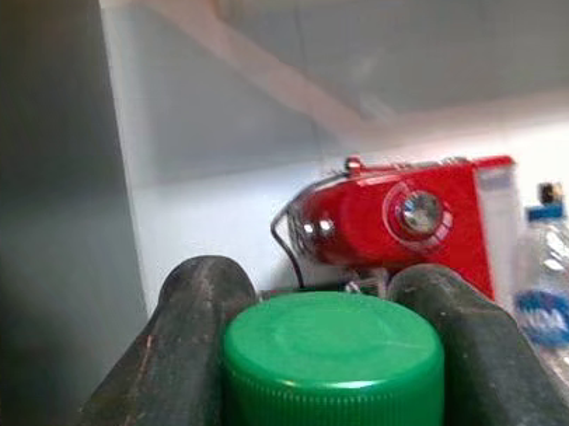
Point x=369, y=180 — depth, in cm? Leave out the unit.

65.2

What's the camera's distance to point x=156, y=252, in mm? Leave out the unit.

847

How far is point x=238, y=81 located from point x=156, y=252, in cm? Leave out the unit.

28.8

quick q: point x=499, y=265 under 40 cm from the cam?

No.

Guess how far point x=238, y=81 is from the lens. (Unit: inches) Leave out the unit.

34.3

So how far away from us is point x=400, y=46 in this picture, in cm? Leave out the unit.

88.5

